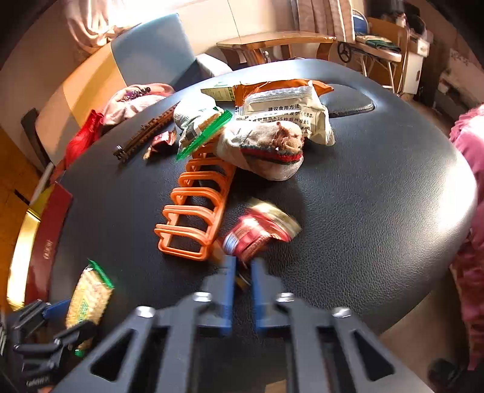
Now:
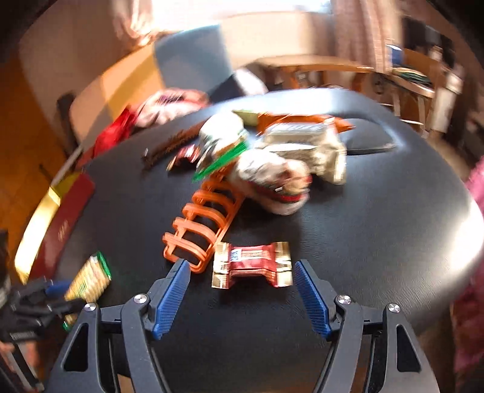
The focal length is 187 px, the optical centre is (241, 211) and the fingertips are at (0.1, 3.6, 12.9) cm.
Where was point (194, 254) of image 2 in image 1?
[194, 239]
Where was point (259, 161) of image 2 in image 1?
[247, 127]
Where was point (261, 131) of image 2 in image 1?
[238, 103]
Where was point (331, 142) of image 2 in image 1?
[316, 104]
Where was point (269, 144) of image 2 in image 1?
[250, 114]
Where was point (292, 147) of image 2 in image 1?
[276, 113]
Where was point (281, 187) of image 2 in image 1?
[279, 147]
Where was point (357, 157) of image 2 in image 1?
[340, 119]
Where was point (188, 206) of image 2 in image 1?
[175, 190]
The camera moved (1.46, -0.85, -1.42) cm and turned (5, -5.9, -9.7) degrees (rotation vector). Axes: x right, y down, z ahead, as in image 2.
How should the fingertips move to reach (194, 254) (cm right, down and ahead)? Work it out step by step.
Same point in image 1: (194, 239)
Lens distortion: too large to triangulate
Depth by eye ≈ 16.0 cm
Right of the camera ≈ -4.2 cm
Down from the camera ≈ 3.8 cm
Offset = (right, down, depth) − fingertips = (-4.2, 3.8, 16.0) − (0.1, 3.6, 12.9) = (-4.3, 0.2, 3.1) cm
Would closing now pinch that exact spot? no
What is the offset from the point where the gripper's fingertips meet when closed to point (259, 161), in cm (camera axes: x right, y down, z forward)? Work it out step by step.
Same point in image 1: (247, 127)
Lens distortion: small
Without the rotation = (247, 127) rotated by (-5, 5.9, 9.7) degrees = (278, 149)
Shift in x = 278 − 259 = 19 px
Pixels from centre = 278 − 241 = 37 px
Depth = (focal length × move right − pixels from centre × move ahead) ÷ shift = (187 × 1.46 − 37 × (-1.42)) ÷ 19 = (273.02 − (-52.54)) ÷ 19 = 325.56 ÷ 19 = 17.1 cm
Right of the camera ≈ 1.7 cm
Down from the camera ≈ -4.8 cm
Offset = (right, down, depth) − fingertips = (1.7, -4.8, 17.1) − (0.1, 3.6, 12.9) = (1.6, -8.4, 4.2) cm
Would closing now pinch that exact spot? no
